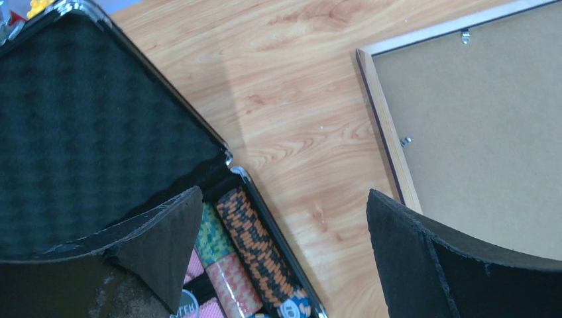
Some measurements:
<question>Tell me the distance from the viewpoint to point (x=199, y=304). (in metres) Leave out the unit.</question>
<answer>0.337</answer>
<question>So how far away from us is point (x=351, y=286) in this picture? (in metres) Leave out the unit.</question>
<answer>0.329</answer>
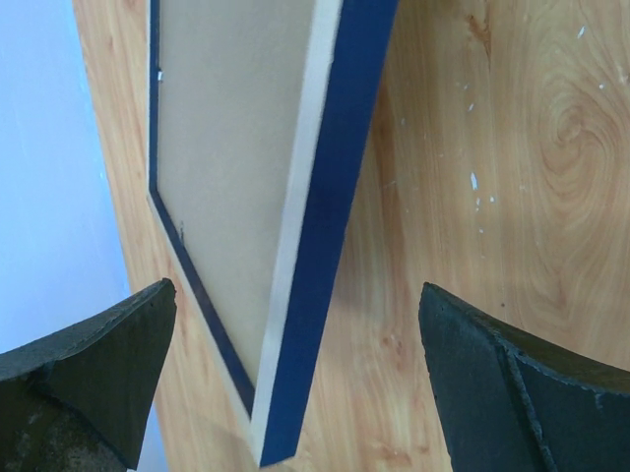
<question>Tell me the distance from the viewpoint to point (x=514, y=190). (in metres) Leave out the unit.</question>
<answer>0.217</answer>
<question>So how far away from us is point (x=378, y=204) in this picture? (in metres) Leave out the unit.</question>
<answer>0.275</answer>
